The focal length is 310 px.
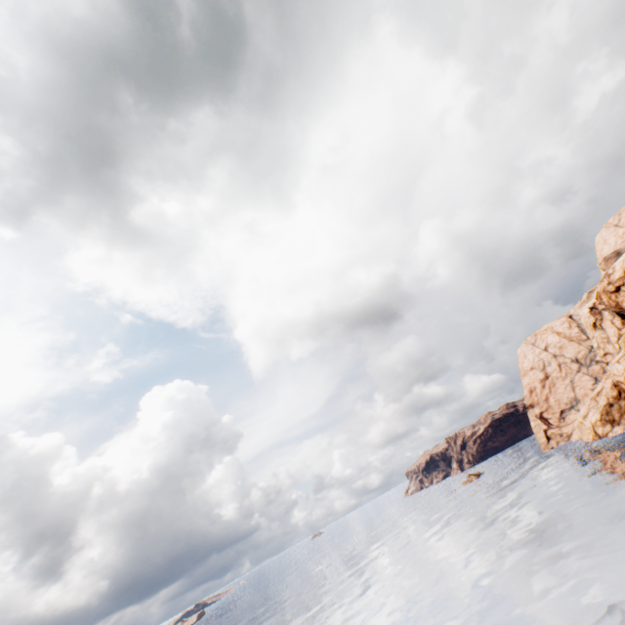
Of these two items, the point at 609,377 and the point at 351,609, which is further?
the point at 609,377

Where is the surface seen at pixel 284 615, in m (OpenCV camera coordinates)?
(-6.00, 65.37, 67.38)

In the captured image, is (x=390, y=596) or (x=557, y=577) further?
(x=390, y=596)

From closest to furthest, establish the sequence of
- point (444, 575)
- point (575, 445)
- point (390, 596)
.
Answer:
point (444, 575)
point (390, 596)
point (575, 445)

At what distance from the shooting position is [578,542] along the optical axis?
3019cm

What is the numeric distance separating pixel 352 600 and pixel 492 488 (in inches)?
1693

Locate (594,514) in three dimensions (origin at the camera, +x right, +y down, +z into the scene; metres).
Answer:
(30.62, 21.92, 33.97)

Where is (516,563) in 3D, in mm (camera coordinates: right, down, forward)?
(21461, 26504, 32938)

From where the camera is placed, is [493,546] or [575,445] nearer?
[493,546]

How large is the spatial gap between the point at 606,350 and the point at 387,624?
242 feet

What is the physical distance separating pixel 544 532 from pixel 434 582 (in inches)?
592

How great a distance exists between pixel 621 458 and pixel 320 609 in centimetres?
5554

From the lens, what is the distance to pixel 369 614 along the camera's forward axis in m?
41.7

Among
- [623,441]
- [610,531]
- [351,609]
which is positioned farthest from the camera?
[623,441]

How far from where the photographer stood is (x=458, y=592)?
33.9m

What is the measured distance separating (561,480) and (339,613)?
41553 mm

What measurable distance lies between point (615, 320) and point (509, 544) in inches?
2276

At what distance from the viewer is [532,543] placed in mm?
35344

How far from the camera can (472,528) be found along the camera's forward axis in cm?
5297

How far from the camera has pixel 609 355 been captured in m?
70.7

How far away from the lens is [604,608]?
20.5 m

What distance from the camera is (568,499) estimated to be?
137 ft

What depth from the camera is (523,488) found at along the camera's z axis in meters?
59.3
